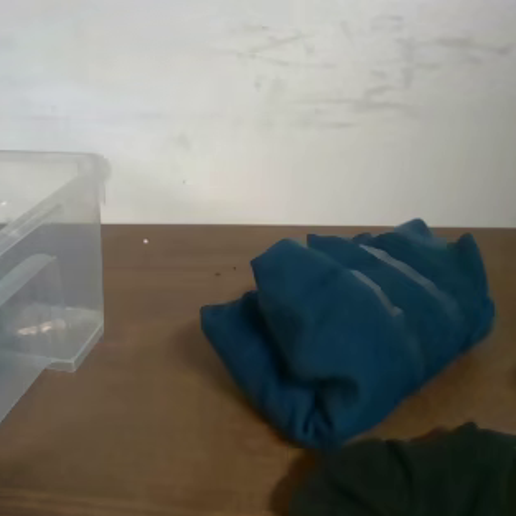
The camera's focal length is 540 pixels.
### In terms of width, is the blue garment at [368, 305] larger than 80 millimeters? True or false?
True

### Determine whether the blue garment at [368, 305] is down or up from the black garment at [394, 492] in the image.
Up

### Which way sideways should the black garment at [394, 492] move so that it sits halfway across the photo horizontally?
Left

### Which direction must the blue garment at [368, 305] be moved, horizontally, to be centred in the photograph?
Left

